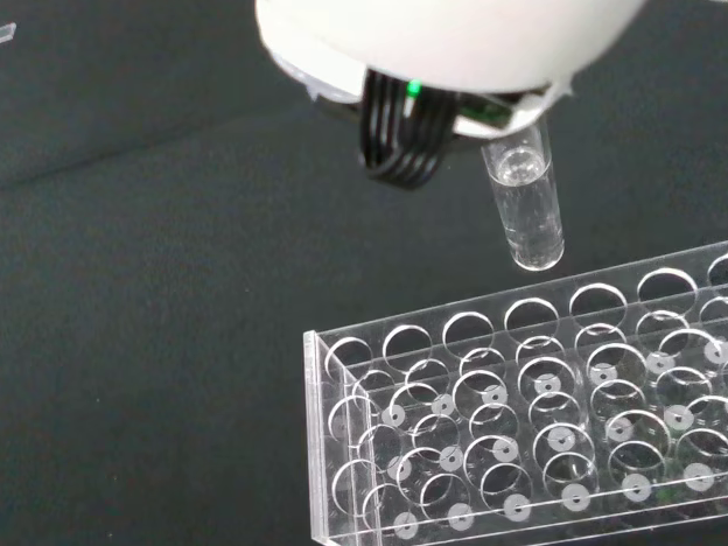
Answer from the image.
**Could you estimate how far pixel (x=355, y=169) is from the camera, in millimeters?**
roughly 418 mm

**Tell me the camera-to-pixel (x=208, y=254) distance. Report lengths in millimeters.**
roughly 421 mm

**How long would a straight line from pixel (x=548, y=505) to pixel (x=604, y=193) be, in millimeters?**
roughly 158 mm

